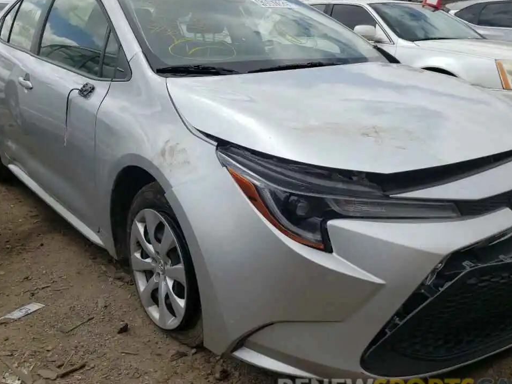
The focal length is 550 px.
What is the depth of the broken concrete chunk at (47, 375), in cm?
219.7
